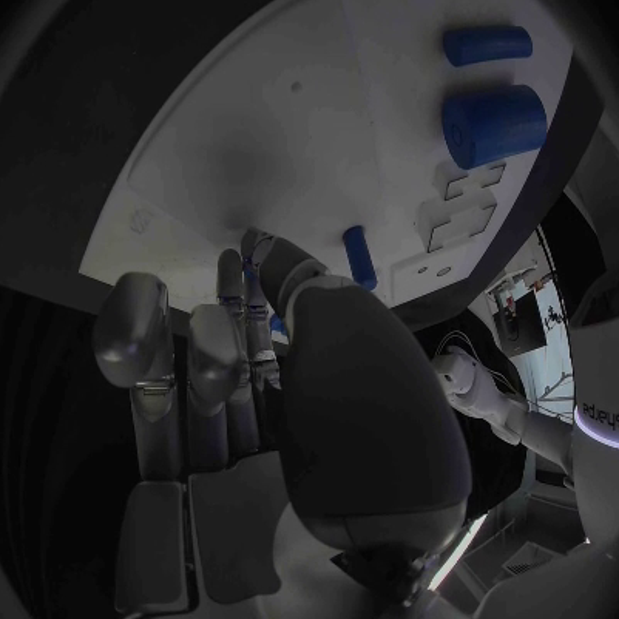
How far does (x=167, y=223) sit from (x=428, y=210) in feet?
0.62

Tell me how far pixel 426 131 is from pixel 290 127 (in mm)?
84

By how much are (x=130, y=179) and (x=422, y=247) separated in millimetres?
253

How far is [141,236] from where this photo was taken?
0.11 metres

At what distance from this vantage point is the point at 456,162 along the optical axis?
0.304 ft

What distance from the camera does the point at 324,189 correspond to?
10.9cm

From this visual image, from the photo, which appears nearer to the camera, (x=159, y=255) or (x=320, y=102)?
(x=320, y=102)

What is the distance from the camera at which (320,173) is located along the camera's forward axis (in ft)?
0.33

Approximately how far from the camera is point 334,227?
14.0 centimetres

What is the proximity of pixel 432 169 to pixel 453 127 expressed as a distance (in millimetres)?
40

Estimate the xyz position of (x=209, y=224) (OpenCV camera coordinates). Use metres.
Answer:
(-0.056, -0.040, 0.107)

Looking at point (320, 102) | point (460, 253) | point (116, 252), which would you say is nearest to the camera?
point (320, 102)

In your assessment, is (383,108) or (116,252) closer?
(383,108)

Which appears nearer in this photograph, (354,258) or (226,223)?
(226,223)

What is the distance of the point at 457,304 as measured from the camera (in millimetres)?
527

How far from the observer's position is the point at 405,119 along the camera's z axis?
0.299 ft

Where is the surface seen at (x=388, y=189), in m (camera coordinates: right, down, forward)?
(0.056, -0.069, 0.135)

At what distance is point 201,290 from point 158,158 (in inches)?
5.13

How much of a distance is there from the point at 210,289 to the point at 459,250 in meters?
0.29

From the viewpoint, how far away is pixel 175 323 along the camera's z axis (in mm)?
231

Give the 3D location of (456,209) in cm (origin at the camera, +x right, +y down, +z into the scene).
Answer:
(11.8, -6.5, 13.8)

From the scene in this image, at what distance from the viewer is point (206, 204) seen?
0.310 ft

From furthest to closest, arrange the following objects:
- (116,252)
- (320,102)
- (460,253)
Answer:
(460,253) > (116,252) > (320,102)
